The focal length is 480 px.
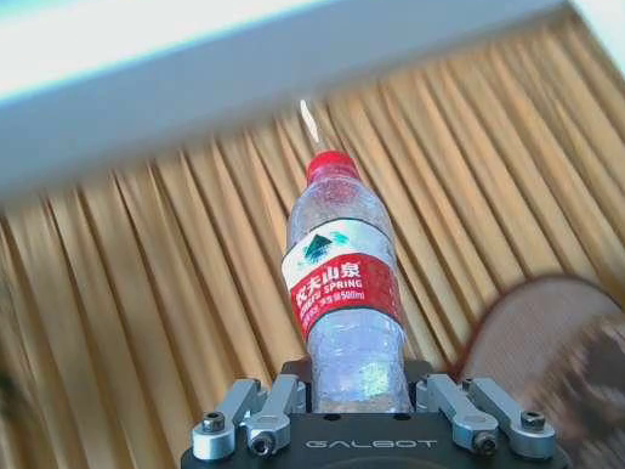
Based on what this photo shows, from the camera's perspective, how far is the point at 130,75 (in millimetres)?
1750

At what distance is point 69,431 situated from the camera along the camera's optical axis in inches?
79.13

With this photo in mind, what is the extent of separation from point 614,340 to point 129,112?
190.5cm

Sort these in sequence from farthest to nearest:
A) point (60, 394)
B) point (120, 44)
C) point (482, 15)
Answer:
point (482, 15) → point (60, 394) → point (120, 44)

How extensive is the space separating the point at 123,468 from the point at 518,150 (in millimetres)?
2461

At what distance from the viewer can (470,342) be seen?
1.658m

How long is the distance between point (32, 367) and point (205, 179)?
1143 millimetres

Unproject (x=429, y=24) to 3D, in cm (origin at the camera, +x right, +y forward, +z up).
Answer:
(53.9, 222.9, 96.4)

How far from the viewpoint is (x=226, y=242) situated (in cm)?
230.4

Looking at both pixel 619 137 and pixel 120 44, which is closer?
pixel 120 44

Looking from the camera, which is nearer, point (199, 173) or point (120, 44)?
point (120, 44)

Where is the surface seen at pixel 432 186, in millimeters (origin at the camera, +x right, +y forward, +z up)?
(624, 2471, 247)

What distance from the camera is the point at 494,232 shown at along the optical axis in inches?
94.48

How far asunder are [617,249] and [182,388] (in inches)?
87.83

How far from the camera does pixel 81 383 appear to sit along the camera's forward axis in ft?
6.812

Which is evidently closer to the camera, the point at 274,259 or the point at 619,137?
the point at 274,259

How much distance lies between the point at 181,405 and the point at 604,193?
237.8 cm

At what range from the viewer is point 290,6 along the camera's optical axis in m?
1.752

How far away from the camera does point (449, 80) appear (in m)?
2.684

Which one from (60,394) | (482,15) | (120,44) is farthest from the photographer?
(482,15)

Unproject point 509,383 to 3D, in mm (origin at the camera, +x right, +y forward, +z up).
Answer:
(643, 1508, -486)

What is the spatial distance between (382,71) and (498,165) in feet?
2.580

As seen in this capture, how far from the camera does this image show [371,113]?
2597 millimetres
